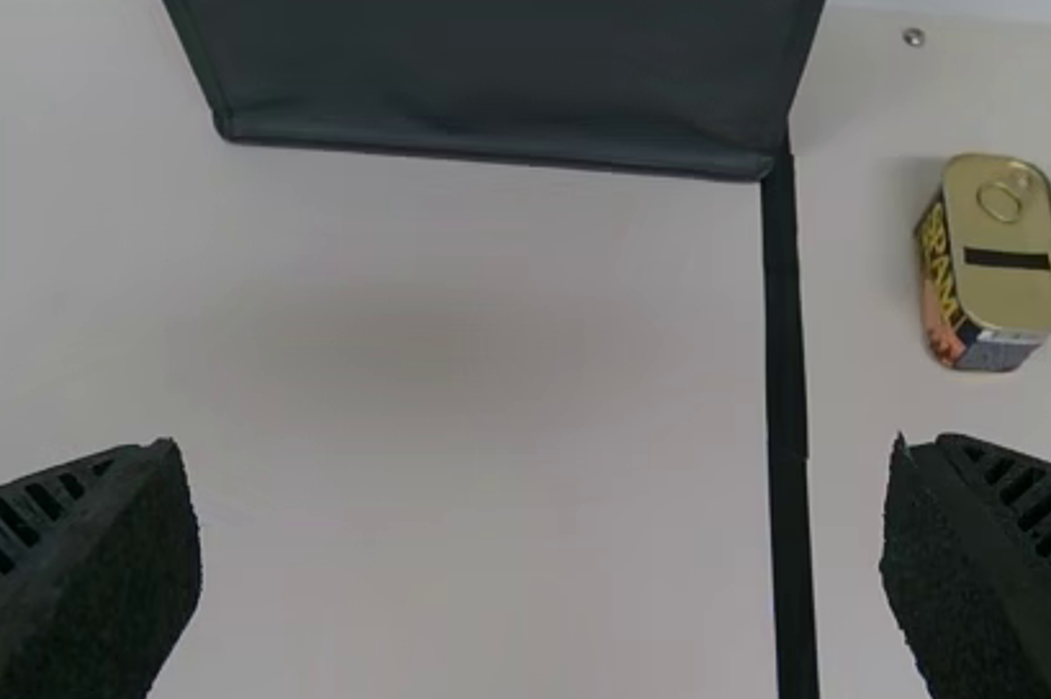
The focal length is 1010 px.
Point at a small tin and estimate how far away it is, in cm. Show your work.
Pixel: (998, 294)
Edge pixels: (984, 156), (1004, 371)
Size in the image = √((1004 - 984)² + (371 - 156)²) = 216 px
True size ≈ 10.7 cm
Depth = focal length · true size / size in the image = 1010 · 10.7 / 216 = 50.0 cm
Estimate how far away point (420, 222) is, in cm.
51.2
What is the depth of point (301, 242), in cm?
50.2
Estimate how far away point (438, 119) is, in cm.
51.2
